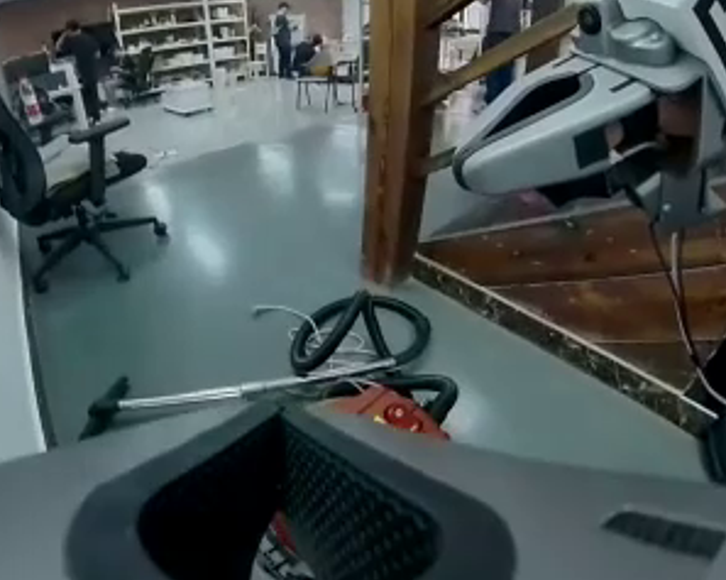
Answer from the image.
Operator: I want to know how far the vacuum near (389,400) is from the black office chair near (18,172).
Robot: 139 cm
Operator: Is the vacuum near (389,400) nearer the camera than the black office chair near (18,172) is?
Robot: Yes
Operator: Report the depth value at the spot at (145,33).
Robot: 423 cm
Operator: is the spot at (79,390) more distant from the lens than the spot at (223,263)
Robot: No
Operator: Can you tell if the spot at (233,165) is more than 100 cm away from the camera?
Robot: Yes
